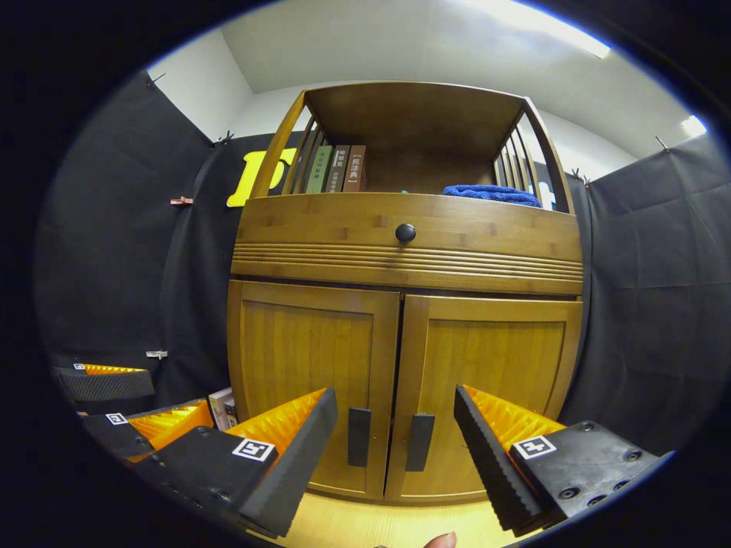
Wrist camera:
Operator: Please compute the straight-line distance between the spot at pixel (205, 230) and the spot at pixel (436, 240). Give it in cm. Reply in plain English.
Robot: approx 85.5 centimeters
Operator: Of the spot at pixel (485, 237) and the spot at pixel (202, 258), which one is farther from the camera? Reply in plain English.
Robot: The spot at pixel (202, 258) is further.
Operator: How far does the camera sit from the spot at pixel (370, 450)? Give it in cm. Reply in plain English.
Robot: 27.6 centimeters from the camera.
